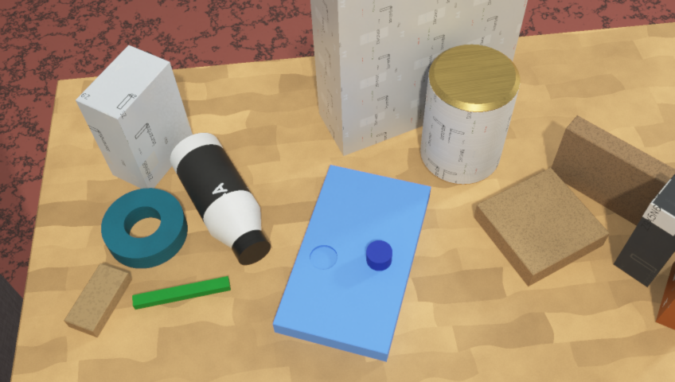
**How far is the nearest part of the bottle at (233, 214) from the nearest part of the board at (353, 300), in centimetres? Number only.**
2.3

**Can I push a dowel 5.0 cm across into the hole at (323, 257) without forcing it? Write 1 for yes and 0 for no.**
0

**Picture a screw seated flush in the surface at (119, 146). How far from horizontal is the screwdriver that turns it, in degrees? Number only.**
0

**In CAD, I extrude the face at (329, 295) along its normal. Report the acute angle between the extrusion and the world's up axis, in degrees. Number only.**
0

